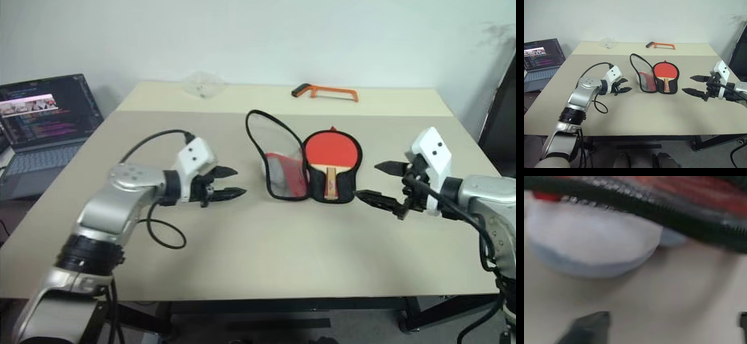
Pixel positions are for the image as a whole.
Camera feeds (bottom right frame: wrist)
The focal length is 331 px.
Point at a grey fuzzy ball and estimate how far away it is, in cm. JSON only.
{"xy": [590, 243], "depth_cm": 16.1}
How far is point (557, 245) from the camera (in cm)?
16.4
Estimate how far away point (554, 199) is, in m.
0.159
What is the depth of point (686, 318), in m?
0.167
